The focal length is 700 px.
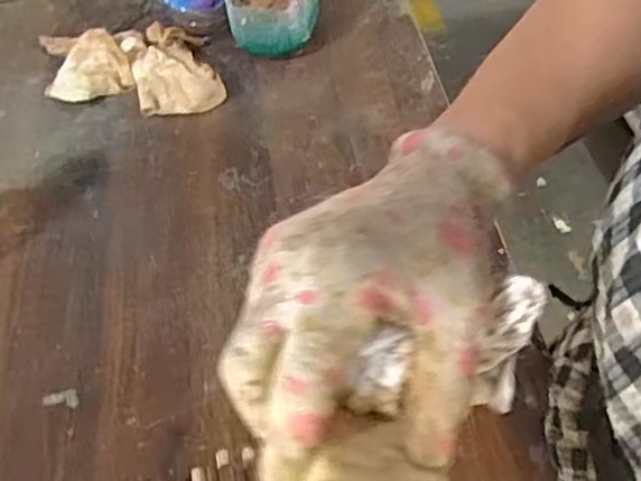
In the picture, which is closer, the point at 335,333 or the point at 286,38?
the point at 335,333

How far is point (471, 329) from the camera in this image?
243mm

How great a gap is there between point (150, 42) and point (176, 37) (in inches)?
1.00

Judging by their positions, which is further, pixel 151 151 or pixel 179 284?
pixel 151 151

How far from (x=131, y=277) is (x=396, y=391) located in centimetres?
33.7

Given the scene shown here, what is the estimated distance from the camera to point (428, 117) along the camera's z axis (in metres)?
0.615

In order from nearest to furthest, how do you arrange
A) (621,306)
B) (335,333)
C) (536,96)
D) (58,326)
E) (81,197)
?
(335,333) → (621,306) → (536,96) → (58,326) → (81,197)

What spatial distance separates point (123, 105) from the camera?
649 millimetres

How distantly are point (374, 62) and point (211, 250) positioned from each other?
243 millimetres

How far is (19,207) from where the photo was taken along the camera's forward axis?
0.584 m

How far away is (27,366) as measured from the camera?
1.638 feet

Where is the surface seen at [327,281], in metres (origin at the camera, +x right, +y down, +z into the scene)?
(0.002, 0.013, 0.228)

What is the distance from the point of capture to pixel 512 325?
263 millimetres

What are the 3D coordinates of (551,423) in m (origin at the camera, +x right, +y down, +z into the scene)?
(0.133, 0.104, 0.409)

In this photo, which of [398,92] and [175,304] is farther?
[398,92]

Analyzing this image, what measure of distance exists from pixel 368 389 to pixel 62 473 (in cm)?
28.9

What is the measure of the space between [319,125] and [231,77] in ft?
0.345

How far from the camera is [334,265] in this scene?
0.752 feet

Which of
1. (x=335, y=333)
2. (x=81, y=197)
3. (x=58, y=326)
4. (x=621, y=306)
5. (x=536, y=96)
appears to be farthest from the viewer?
(x=81, y=197)

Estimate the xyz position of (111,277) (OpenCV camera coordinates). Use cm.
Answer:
(-16.0, 2.8, 53.8)

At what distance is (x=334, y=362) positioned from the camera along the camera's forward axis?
0.224 meters

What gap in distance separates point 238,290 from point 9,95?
0.337 meters

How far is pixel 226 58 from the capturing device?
2.200 ft
